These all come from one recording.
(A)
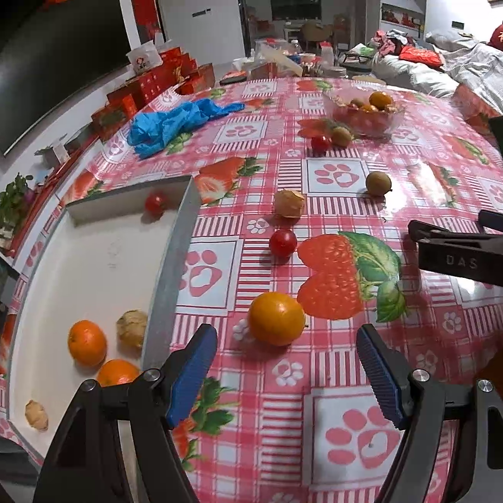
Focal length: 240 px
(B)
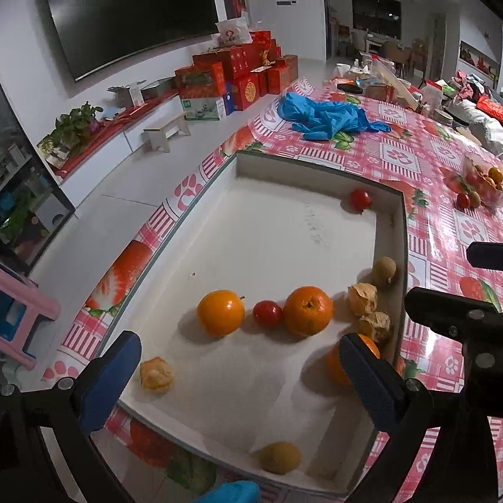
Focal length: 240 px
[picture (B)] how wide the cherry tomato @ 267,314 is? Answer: approx. 0.9 inches
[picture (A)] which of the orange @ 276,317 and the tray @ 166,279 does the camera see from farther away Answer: the tray
